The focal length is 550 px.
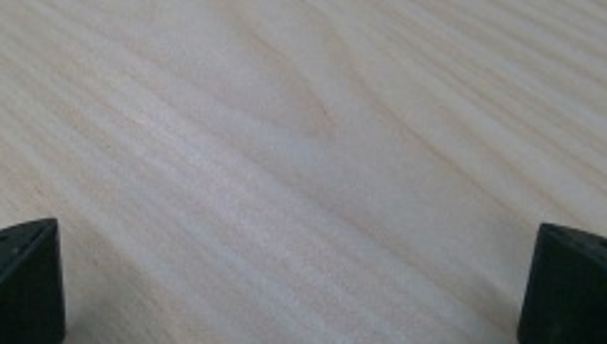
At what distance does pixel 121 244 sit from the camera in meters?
0.105

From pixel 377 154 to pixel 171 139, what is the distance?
45 millimetres

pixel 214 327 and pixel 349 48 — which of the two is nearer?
pixel 214 327

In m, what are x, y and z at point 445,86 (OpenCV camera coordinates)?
(0.033, -0.020, 0.135)

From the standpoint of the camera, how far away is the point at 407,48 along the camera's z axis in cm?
14.0

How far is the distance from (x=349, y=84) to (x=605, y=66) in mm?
63

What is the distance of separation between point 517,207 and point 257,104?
6.0cm

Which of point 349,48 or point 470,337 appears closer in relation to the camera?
point 470,337

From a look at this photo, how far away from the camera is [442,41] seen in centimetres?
14.3

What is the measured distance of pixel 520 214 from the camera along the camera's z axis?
4.67 inches

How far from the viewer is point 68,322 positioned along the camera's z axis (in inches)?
3.76

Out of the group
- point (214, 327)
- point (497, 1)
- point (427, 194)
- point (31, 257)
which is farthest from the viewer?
point (497, 1)

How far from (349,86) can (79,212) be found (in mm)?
68

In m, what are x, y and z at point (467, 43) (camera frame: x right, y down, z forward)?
(0.040, -0.031, 0.143)

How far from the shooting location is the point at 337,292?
10.5 cm

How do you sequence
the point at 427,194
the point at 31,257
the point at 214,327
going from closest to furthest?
the point at 31,257 → the point at 214,327 → the point at 427,194

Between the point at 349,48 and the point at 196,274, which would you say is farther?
the point at 349,48

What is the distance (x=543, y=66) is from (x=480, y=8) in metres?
0.022

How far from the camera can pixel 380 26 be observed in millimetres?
143

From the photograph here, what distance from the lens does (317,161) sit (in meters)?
0.120

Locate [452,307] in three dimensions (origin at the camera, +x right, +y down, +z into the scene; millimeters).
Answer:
(28, 26, 106)

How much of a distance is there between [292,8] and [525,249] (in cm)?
8.0

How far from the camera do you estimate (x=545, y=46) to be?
0.145 meters
